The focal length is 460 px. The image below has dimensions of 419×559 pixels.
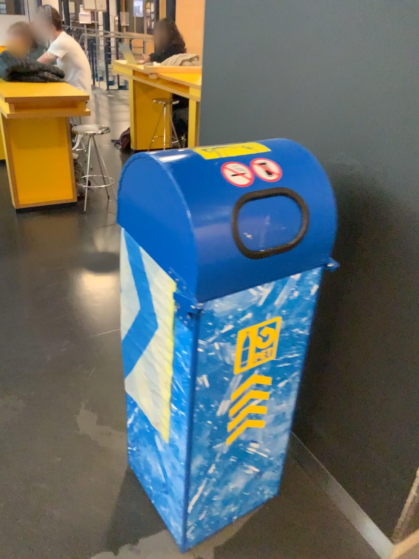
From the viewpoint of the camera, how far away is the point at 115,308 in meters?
2.37

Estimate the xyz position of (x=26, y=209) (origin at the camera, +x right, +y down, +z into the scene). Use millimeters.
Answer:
(-1378, -482, 3496)

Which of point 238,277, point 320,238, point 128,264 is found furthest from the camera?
point 128,264

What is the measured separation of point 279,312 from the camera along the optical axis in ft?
3.48

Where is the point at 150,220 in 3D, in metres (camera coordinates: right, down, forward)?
(-0.12, -0.11, 0.99)

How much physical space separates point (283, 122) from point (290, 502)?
1.18 meters

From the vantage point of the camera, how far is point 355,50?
42.6 inches

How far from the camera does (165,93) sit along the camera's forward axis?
4.46 metres

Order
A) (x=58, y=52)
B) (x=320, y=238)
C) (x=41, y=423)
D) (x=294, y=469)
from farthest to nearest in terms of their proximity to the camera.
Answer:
(x=58, y=52) → (x=41, y=423) → (x=294, y=469) → (x=320, y=238)

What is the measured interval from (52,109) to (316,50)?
212 cm

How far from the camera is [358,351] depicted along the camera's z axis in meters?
1.27

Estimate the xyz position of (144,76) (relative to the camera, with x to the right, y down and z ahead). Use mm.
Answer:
(-633, -1930, 4535)

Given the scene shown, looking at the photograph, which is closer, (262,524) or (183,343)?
(183,343)

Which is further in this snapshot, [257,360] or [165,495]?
[165,495]

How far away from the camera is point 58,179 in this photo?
359 cm

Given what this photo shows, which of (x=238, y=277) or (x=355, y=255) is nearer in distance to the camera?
(x=238, y=277)

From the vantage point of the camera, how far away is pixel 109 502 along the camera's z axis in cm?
144

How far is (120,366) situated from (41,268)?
1.27 meters

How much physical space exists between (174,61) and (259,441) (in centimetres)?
411

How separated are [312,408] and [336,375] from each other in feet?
0.64

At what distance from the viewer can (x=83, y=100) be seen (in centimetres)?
293

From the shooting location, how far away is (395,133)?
1027mm

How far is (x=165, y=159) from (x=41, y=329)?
5.02 feet
